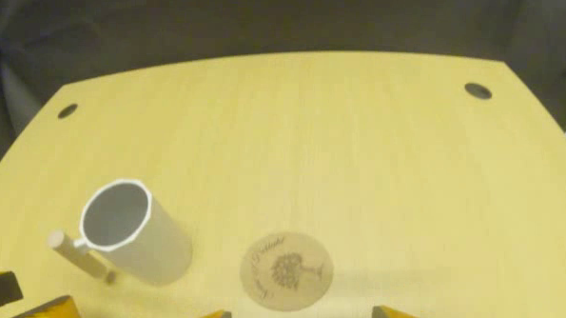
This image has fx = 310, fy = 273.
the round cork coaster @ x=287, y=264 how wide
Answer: 7.9 centimetres.
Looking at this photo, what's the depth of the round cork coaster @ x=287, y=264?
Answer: 26.5 centimetres.
